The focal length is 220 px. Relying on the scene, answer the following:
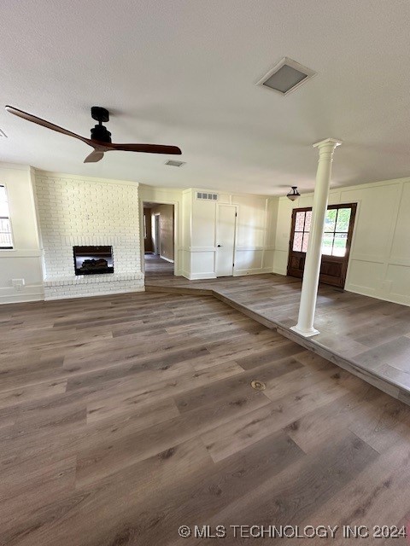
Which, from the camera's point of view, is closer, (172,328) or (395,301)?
(172,328)

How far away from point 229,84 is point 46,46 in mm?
1194

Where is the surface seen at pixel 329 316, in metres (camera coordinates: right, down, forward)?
(2.09, 0.74, 3.66)

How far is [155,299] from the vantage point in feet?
15.5

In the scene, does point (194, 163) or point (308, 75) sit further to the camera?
point (194, 163)

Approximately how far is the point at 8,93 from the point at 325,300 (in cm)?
533

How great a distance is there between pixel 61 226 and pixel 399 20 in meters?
5.42

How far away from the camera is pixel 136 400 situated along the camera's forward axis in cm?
195

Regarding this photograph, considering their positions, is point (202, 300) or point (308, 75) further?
point (202, 300)

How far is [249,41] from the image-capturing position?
1.26 meters

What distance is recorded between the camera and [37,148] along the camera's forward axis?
3.11 m

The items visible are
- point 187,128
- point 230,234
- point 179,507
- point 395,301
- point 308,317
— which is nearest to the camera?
point 179,507

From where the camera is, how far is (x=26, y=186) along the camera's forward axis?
410cm

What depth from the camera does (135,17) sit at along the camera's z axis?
114cm

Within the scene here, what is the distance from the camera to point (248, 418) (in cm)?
179

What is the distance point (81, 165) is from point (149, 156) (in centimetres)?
152

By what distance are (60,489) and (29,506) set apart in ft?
0.46

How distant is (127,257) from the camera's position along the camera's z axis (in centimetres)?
538

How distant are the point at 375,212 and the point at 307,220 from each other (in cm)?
167

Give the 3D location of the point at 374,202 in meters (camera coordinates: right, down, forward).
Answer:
(3.64, -1.51, 4.68)

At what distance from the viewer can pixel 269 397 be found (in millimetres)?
2027

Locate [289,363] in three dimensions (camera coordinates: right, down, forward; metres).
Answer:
(0.98, 1.06, 2.54)

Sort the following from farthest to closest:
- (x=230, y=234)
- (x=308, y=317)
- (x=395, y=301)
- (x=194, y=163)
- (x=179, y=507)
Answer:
(x=230, y=234)
(x=395, y=301)
(x=194, y=163)
(x=308, y=317)
(x=179, y=507)
